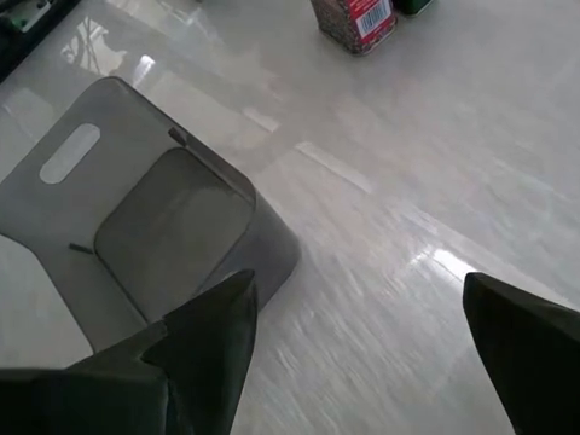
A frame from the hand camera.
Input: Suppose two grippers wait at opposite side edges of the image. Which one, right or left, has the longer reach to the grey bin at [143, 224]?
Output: right
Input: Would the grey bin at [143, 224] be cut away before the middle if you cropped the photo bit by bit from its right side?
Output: no
